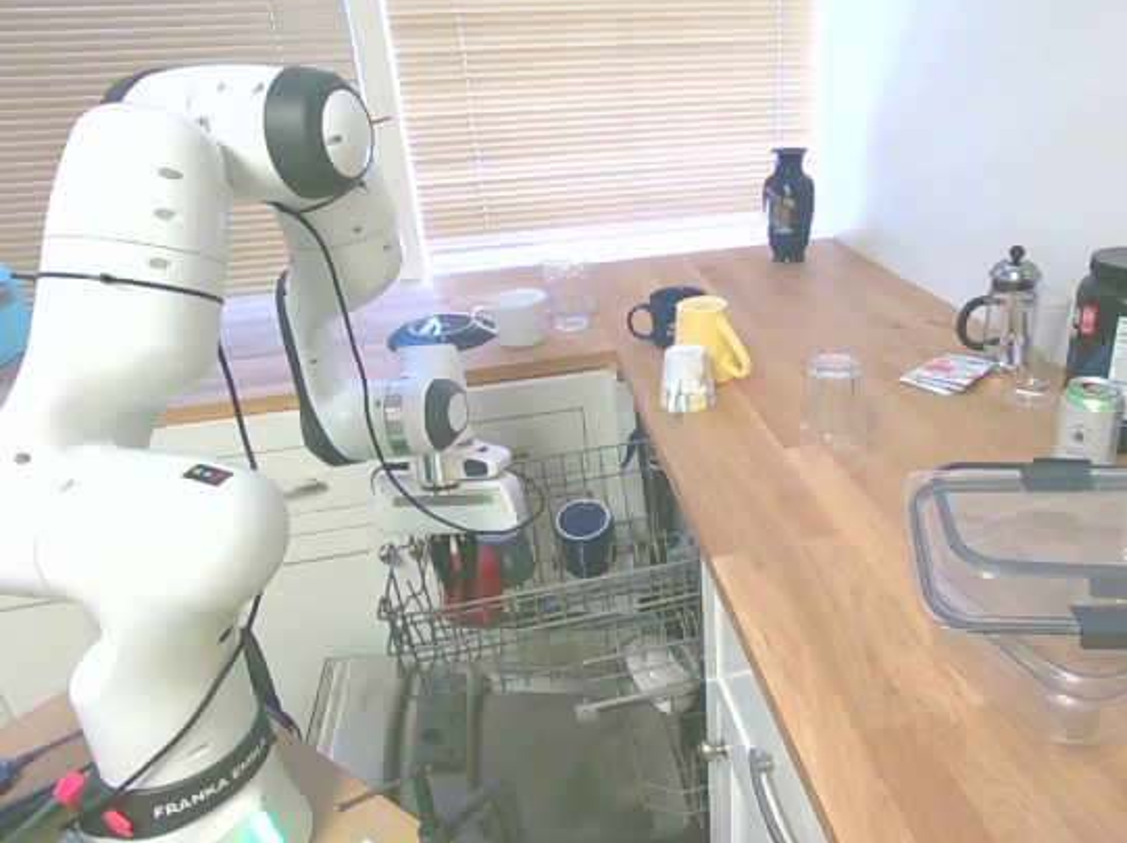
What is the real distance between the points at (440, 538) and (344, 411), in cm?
24.4
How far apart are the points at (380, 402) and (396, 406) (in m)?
0.021
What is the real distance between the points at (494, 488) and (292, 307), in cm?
34.1
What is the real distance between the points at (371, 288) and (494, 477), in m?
0.325
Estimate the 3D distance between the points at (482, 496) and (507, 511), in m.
0.039
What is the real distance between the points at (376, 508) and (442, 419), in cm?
23.0
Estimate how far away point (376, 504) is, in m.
1.082
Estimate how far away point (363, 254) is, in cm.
78.3
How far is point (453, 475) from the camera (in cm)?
103.5
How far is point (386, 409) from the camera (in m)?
0.927
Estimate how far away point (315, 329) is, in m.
0.849
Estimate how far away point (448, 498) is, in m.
1.066
